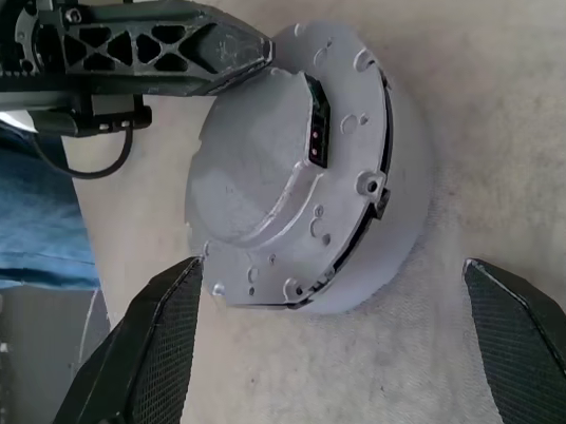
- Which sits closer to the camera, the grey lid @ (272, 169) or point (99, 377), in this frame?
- point (99, 377)
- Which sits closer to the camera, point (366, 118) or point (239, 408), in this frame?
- point (366, 118)
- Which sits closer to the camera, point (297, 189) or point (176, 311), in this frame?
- point (176, 311)
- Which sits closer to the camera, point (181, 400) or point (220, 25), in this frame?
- point (181, 400)
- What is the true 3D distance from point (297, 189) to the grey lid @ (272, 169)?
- approx. 0.009 m
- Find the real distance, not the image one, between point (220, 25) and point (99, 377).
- approx. 0.093 m
